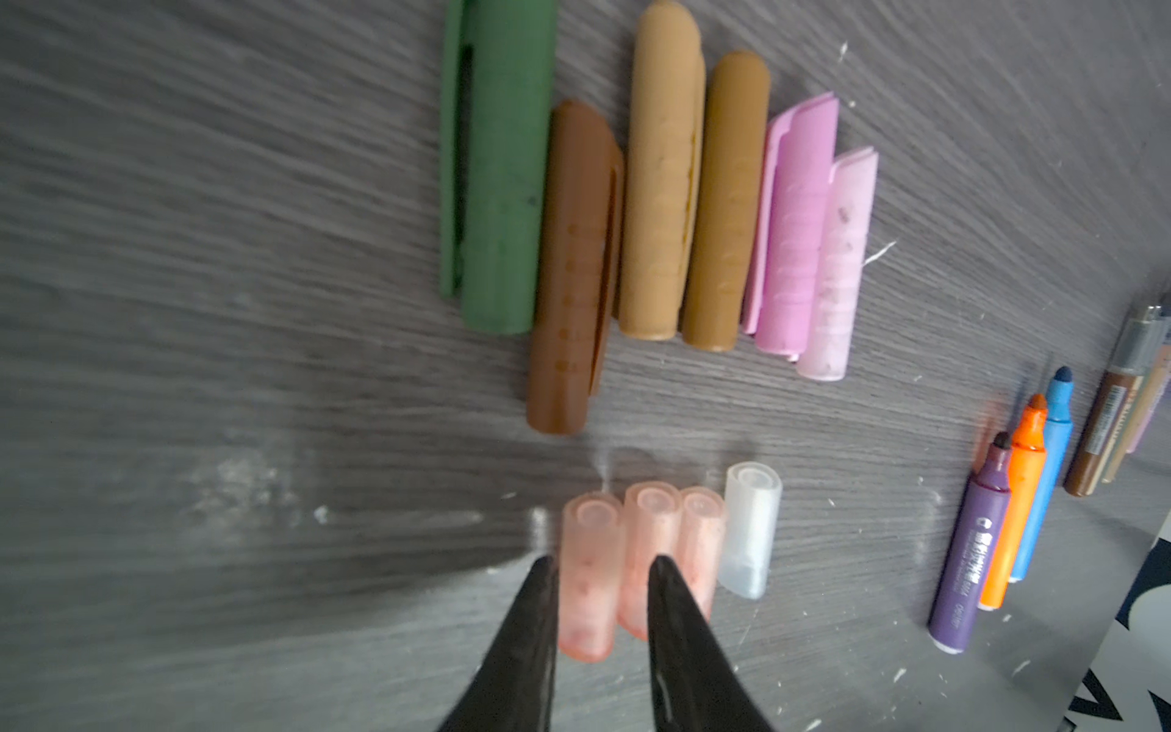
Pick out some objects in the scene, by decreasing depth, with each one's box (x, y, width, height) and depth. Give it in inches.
- blue marker: [1009, 366, 64, 217]; 8.3 in
- purple marker: [928, 432, 83, 222]; 8.1 in
- orange marker: [978, 393, 70, 218]; 8.0 in
- translucent white plastic tube: [718, 462, 64, 138]; 4.7 in
- pink marker cap: [675, 486, 53, 133]; 4.4 in
- pink marker cap: [797, 147, 82, 234]; 4.2 in
- pink marker cap: [742, 93, 97, 265]; 4.1 in
- pink marker cap: [618, 481, 64, 159]; 4.0 in
- pink marker cap: [558, 492, 68, 170]; 3.8 in
- brown marker: [681, 51, 89, 300]; 3.4 in
- tan marker cap: [618, 0, 88, 340]; 3.1 in
- brown marker: [527, 100, 97, 335]; 3.0 in

